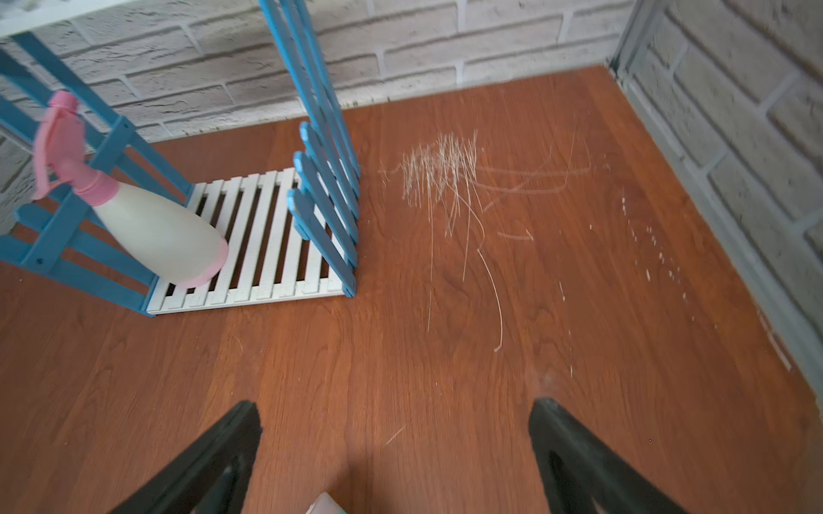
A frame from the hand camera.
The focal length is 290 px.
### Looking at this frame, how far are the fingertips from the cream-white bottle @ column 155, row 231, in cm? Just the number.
37.1

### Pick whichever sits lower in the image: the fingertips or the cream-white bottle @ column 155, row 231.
the fingertips

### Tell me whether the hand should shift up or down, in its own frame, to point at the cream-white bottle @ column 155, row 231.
down

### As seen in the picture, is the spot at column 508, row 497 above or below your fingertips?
below

